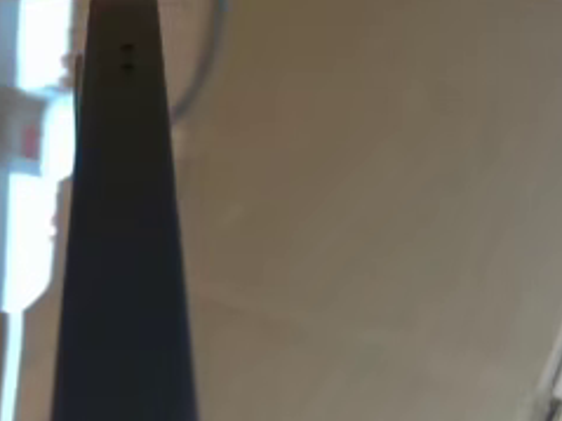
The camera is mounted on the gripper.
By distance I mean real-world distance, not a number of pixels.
**Question:** I'd like to know the distance between the point at (x=523, y=262) and the point at (x=539, y=69). A rough figure will do. Spell it out.
**Answer:** Seven inches

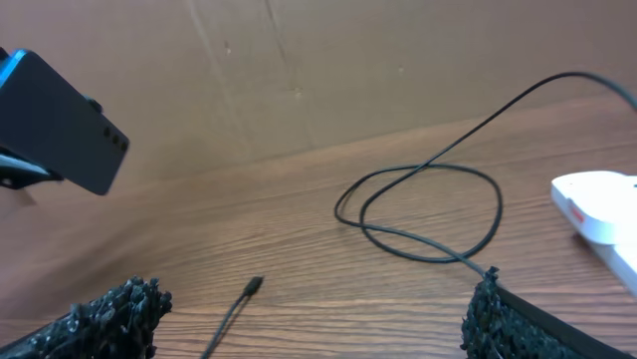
**Question:** I'd like to know the distance between the point at (x=373, y=125) and the point at (x=584, y=140). A rough figure will do. Spell it out.
**Answer:** Twelve inches

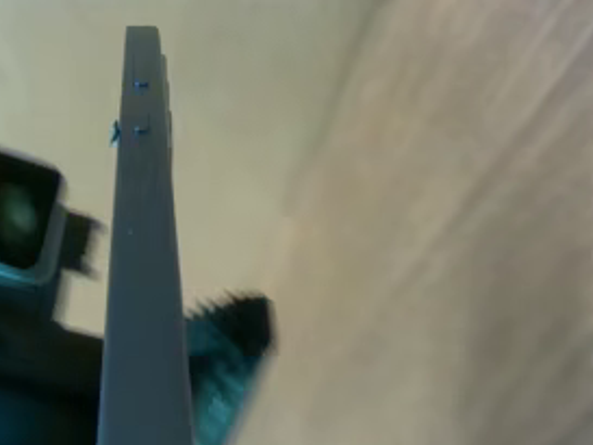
**Question:** I'd like to know the distance between the point at (x=333, y=372) and the point at (x=442, y=263). A rough figure will do. Spell it out.
**Answer:** Seven inches

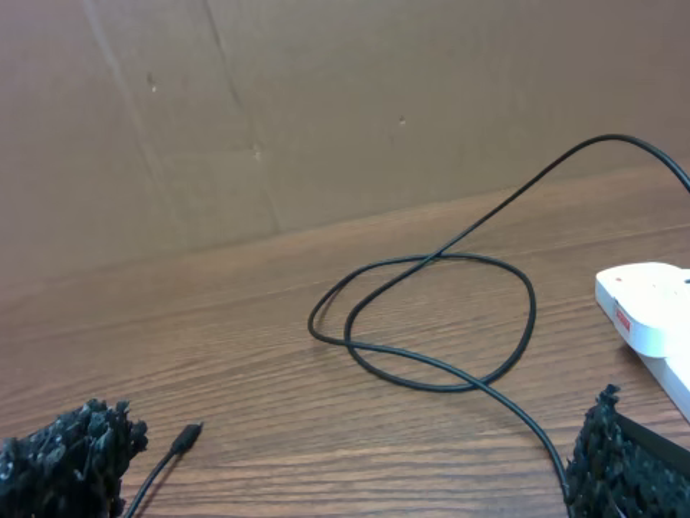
**Question:** I'd like to know the distance between the point at (x=239, y=458) and the point at (x=187, y=58). A rough figure will do. Spell it out.
**Answer:** Eighteen inches

